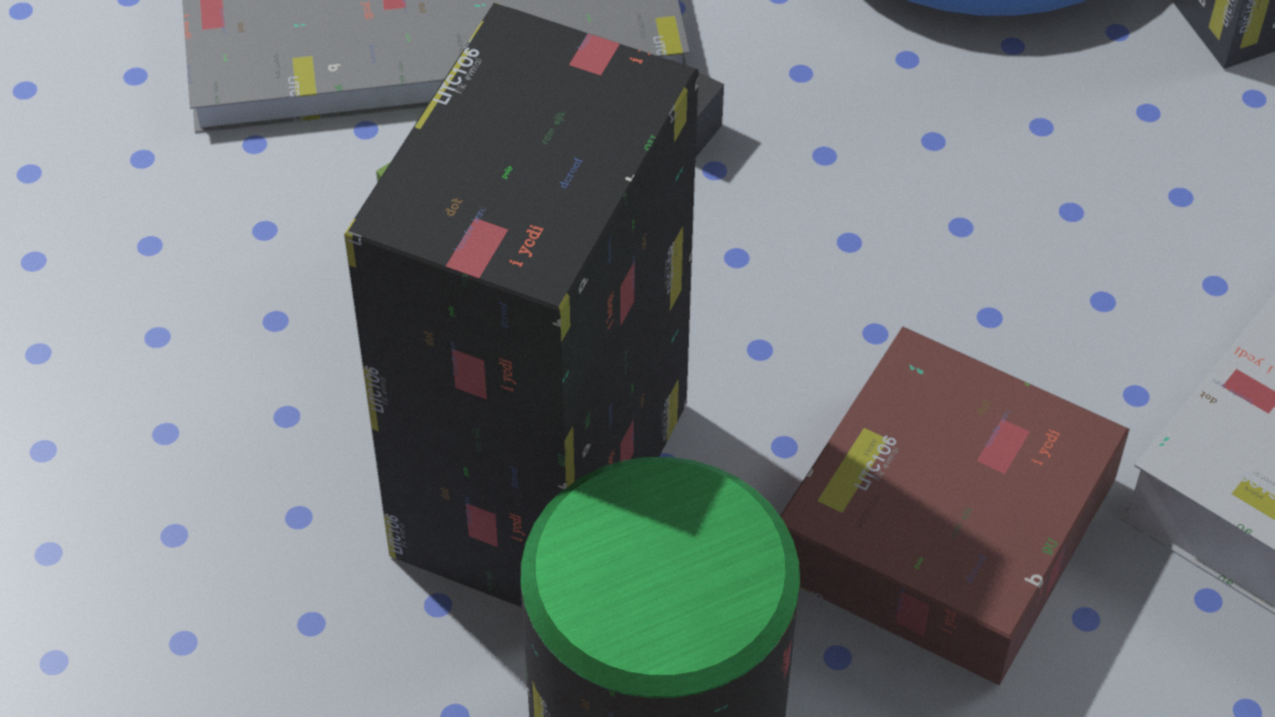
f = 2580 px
In this picture, how far from the camera is the surface at (1125,669) in m?

0.789 meters

In this picture, how far from the camera is the box at (951,502) in m?

0.789 meters

In this picture, how far from the camera is the surface at (485,92) in m?

0.707 meters

In this picture, how far from the camera is the surface at (764,264) in m?

0.880 meters

In this picture, how far from the camera is the surface at (988,579) in m?

0.773 meters

In this picture, how far from the camera is the surface at (966,592) in m?

0.770 meters

